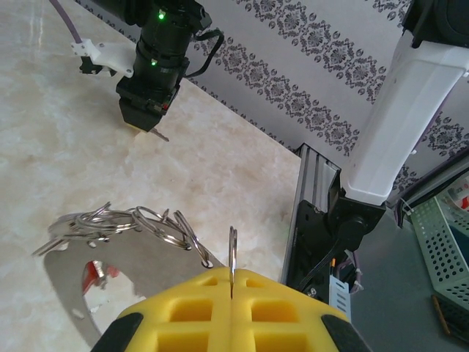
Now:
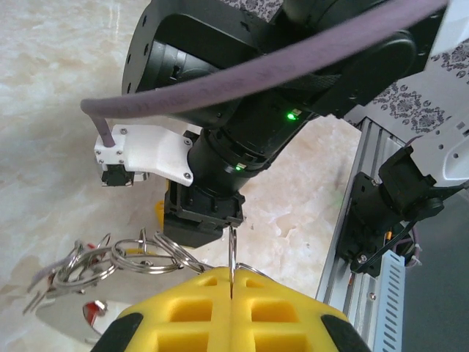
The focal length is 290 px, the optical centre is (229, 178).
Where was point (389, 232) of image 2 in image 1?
[333, 259]
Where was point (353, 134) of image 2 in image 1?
[294, 161]
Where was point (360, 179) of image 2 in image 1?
[303, 207]
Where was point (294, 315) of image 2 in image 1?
on the gripper
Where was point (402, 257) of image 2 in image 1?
[346, 284]
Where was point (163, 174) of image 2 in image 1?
moved
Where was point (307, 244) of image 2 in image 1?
hidden
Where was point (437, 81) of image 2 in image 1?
[364, 112]
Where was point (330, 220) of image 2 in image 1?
[279, 253]
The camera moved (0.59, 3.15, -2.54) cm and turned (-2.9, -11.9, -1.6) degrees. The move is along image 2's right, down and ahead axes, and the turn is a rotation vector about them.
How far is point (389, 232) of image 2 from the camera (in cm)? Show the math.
Same point in image 1: (333, 259)
Lens distortion: small
With the camera's turn undone = (333, 259) rotated by (2.9, 11.9, 1.6) degrees = (403, 255)
Parallax in y = 255 - 232 = 23 px
Pixels from centre = 255 - 178 = 77 px
Depth = (focal length * move down - pixels from centre * move ahead) / parallax = (290 * 3.15 - 77 * (-2.54)) / 23 = (913.5 - (-195.58)) / 23 = 1109.08 / 23 = 48.2 cm
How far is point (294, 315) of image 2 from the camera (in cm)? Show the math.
Same point in image 1: it moves with the camera, so can't triangulate
Depth by eye ~ 6.7 cm
